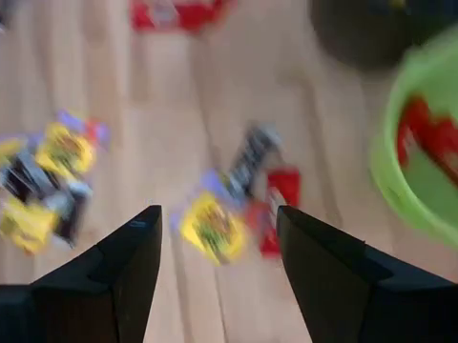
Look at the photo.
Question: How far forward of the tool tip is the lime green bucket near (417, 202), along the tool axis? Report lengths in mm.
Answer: Looking down the gripper's axis, the fingertips are behind the lime green bucket near (417, 202) by 77 mm.

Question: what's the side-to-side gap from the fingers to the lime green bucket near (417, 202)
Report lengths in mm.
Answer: Compared with the fingertips, the lime green bucket near (417, 202) sits off to the side by 126 mm to the right.

